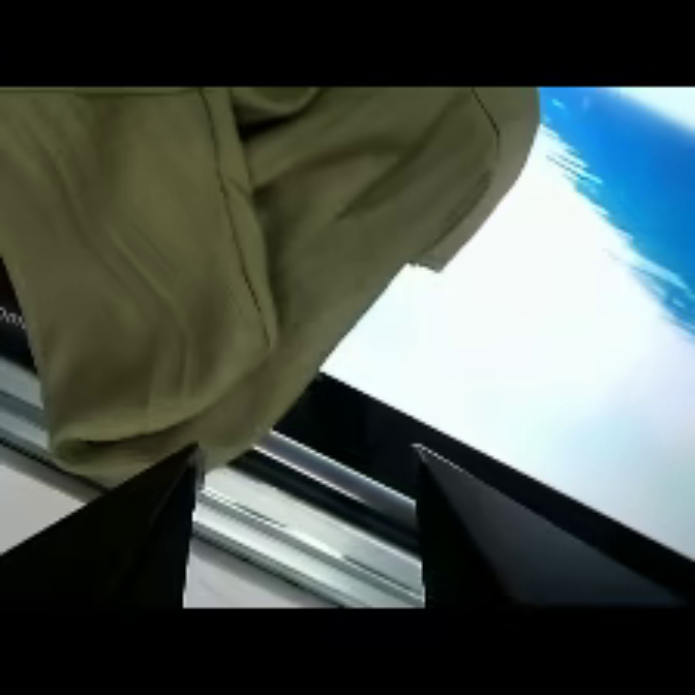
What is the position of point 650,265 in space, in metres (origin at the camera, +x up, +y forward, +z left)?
(0.053, 0.315, -0.154)

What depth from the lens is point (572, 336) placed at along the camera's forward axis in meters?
0.324

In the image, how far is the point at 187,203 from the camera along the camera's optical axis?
298 millimetres

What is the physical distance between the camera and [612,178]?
30.8 cm

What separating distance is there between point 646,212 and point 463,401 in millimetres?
113

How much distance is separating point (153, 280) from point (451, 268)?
5.19 inches

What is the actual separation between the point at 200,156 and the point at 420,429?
0.156m

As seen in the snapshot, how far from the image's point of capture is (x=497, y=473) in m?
0.337

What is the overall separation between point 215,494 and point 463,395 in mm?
127

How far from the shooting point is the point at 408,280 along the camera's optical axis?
1.056 feet

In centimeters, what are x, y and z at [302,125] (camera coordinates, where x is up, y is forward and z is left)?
(10.7, 29.4, 0.0)

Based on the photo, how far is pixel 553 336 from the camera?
32.5 cm

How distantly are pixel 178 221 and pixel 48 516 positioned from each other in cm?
16.1

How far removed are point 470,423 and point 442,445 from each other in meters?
0.017

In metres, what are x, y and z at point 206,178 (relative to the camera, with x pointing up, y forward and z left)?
(0.086, 0.296, 0.040)

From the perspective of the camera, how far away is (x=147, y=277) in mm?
305

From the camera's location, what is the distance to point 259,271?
300mm

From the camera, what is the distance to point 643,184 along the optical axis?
30.8 centimetres
